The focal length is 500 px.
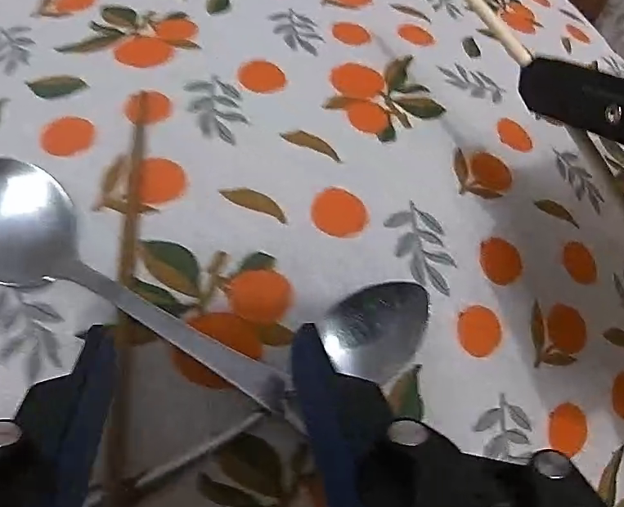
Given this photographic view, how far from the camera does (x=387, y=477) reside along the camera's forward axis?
78mm

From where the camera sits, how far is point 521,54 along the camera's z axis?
0.161 meters

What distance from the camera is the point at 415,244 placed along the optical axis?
0.607ft

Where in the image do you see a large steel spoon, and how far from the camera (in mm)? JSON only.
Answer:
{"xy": [11, 221], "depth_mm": 140}

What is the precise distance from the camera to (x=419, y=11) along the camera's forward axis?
0.877 ft

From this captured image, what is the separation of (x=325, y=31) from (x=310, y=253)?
12.8 centimetres

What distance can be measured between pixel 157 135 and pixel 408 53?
13.8cm

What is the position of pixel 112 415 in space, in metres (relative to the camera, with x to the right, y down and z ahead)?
(-0.056, 0.048, 0.132)

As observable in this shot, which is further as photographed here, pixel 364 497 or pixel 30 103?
pixel 30 103

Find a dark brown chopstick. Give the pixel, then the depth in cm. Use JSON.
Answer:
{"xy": [129, 278], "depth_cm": 15.4}

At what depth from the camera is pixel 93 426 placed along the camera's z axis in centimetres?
8.8

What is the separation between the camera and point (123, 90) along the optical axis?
0.191 m

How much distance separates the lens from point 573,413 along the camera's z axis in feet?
0.546

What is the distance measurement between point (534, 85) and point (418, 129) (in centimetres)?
7.5

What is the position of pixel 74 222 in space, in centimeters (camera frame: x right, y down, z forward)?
(-7.9, -1.0, 15.5)

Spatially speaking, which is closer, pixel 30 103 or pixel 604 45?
pixel 30 103

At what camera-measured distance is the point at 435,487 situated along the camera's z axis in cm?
7.0

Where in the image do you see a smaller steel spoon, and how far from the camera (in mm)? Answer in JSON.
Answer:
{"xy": [379, 323], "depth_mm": 148}

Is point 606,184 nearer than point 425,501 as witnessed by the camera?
No

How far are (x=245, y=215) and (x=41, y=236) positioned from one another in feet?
0.231
